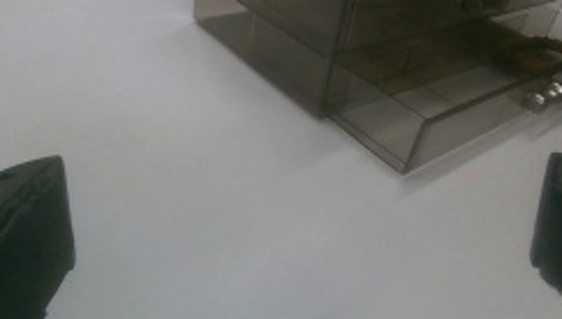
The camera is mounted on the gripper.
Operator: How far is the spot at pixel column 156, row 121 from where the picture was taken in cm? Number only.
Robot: 24.5
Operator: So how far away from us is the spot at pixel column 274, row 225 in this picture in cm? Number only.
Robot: 20.4
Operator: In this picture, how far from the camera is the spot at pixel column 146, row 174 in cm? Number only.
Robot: 21.5
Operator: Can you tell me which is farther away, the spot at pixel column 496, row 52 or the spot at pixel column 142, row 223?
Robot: spot at pixel column 496, row 52
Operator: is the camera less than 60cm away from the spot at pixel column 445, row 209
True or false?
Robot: True
